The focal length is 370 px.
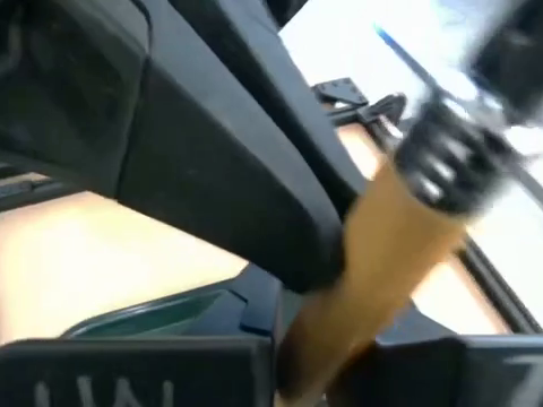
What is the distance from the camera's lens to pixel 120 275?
1.252ft

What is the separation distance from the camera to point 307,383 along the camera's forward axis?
0.072m

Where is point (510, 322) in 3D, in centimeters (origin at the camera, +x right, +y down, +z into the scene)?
(23.4, 11.7, 36.2)

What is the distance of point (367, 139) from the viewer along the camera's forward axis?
52.0 cm

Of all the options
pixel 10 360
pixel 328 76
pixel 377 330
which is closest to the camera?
pixel 10 360

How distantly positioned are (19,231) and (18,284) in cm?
6.8

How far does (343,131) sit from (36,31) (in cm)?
50.6

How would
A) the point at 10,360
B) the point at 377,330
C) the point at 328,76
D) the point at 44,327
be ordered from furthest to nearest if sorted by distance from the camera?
the point at 328,76 → the point at 44,327 → the point at 377,330 → the point at 10,360

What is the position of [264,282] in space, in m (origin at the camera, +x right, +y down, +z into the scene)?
(-0.002, 0.017, 0.079)

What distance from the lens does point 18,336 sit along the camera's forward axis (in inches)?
13.44

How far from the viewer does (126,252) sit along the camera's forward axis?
397 mm

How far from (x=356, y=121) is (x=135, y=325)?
1.294ft

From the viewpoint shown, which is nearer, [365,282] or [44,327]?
[365,282]

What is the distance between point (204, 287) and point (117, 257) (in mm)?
106

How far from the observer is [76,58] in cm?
4.8

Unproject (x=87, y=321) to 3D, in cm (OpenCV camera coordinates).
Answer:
(-16.8, 10.8, 33.1)

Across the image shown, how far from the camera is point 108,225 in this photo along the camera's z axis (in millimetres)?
416

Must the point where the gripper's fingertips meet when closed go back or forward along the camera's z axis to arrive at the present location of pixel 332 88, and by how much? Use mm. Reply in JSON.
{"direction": "forward", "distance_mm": 436}

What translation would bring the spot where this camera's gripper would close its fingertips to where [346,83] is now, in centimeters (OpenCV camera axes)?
(10.5, -20.0, 44.8)

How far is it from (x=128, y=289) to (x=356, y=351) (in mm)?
355

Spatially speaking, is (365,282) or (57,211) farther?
(57,211)

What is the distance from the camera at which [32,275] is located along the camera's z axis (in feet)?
1.239

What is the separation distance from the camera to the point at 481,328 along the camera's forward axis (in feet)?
1.186

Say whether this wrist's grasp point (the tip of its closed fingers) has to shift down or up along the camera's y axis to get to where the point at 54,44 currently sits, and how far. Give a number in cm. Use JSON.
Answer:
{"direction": "up", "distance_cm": 3.9}

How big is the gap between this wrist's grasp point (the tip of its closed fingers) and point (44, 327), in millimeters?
344

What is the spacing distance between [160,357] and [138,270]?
1.245ft

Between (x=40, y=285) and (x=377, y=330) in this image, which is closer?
(x=377, y=330)
